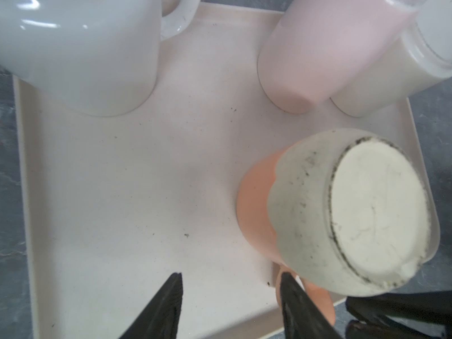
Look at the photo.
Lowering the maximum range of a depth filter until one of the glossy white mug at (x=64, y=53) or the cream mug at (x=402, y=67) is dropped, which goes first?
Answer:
the cream mug
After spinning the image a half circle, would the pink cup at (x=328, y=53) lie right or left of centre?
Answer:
left
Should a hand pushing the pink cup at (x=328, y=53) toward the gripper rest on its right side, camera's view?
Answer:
yes
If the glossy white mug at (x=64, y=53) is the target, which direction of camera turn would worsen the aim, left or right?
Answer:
right
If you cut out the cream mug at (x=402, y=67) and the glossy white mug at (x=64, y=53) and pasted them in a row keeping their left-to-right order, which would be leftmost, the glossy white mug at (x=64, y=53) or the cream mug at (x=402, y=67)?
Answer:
the glossy white mug
